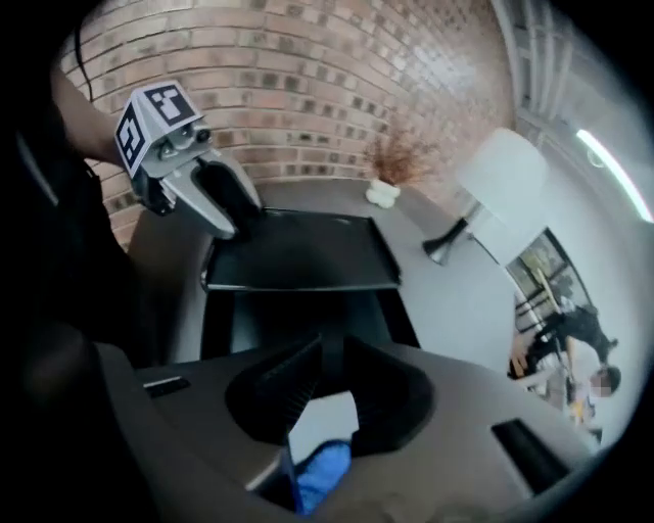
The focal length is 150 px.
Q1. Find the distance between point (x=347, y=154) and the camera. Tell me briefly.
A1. 0.607 meters, roughly.

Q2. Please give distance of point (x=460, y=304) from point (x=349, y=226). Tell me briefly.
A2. Looks like 0.342 meters.

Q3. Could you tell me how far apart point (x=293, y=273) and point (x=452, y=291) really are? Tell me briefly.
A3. Estimated: 0.394 meters.

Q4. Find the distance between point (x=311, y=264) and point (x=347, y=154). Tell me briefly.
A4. approx 0.641 meters

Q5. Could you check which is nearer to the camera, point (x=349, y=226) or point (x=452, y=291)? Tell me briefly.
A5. Point (x=349, y=226), by the look of it.

